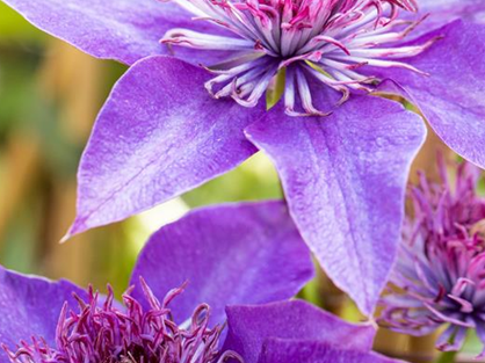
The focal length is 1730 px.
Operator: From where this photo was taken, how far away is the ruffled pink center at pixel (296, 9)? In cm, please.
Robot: 31.1cm
